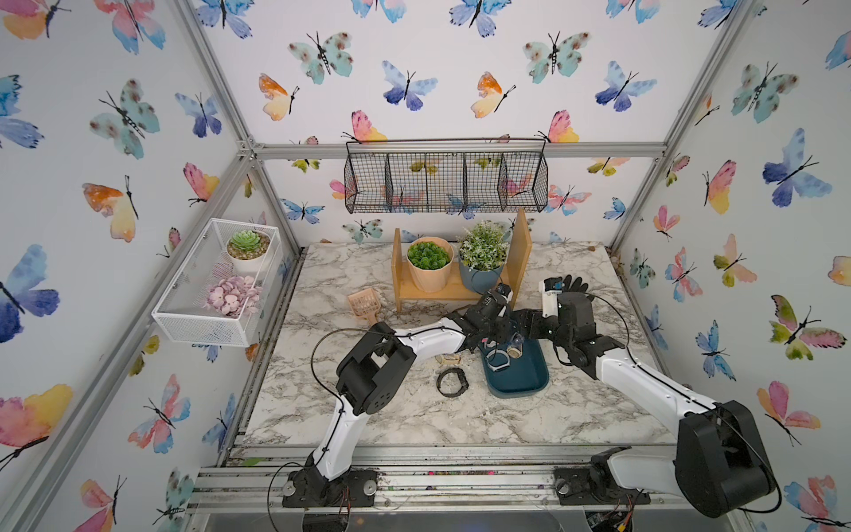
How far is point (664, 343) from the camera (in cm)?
100.9
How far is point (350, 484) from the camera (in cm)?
75.2
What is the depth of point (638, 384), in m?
0.529
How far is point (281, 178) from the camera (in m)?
1.041
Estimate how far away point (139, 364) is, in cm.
64.0
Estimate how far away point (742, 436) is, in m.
0.427
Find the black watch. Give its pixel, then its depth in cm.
(464, 386), 87.1 cm
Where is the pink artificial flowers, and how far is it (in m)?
(235, 295), 0.635 m
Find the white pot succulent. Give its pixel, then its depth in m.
(246, 250), 0.726 m
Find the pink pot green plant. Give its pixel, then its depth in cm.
(429, 259), 93.2 cm
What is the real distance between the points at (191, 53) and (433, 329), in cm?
82.0
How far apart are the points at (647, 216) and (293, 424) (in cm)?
121.6
